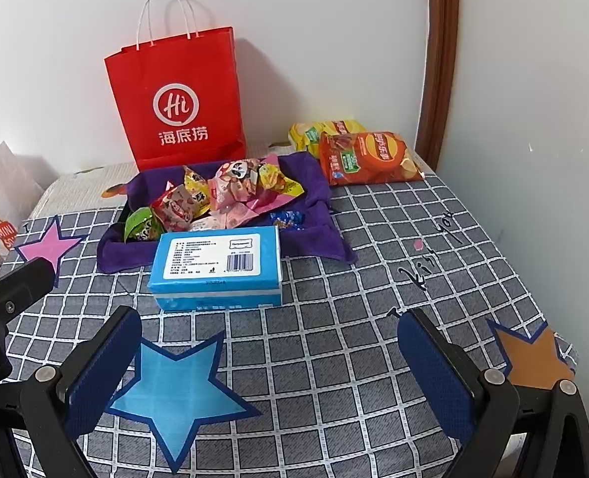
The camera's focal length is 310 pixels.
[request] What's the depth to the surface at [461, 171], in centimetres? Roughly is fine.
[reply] Roughly 68 centimetres.
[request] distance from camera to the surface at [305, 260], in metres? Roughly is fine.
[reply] Roughly 0.45 metres.
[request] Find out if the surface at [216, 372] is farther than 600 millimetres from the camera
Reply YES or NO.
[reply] NO.
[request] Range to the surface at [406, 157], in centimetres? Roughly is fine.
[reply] Roughly 56 centimetres.
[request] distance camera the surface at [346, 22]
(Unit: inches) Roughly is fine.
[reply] Roughly 21 inches.
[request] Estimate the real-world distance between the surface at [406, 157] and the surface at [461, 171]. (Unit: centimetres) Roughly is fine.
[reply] Roughly 24 centimetres.
